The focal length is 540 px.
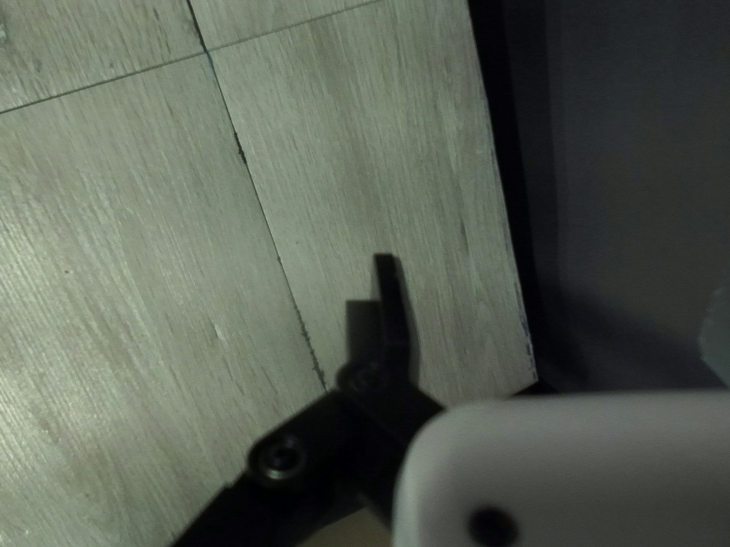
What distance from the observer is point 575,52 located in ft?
1.196

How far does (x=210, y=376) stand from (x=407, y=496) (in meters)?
0.300

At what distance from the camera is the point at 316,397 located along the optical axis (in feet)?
1.263

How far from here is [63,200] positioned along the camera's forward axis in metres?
0.293

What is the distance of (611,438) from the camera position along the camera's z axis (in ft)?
0.259

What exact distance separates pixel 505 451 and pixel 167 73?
0.283m

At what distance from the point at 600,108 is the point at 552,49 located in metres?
0.052

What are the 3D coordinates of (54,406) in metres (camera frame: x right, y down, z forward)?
(-0.188, 0.081, 0.324)

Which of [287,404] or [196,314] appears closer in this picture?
[196,314]

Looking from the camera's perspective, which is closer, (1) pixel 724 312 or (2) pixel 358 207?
(1) pixel 724 312

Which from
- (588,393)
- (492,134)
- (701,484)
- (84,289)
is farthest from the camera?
(588,393)

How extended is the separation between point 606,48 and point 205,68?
0.796ft

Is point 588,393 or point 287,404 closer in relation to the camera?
point 287,404

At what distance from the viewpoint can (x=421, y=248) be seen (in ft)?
1.240

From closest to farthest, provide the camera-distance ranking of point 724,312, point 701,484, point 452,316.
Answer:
1. point 701,484
2. point 724,312
3. point 452,316

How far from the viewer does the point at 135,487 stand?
35.9cm

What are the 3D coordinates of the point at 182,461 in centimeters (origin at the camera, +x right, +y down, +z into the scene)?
(-12.3, 12.6, 36.5)

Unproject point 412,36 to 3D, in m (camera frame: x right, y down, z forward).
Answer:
(0.028, -0.143, 0.332)

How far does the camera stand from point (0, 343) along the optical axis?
30.3 centimetres

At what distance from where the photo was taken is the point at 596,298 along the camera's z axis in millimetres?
427

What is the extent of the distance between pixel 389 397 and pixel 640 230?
0.323 meters

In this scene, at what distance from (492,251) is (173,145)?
22.8 cm

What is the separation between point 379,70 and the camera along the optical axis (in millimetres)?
331
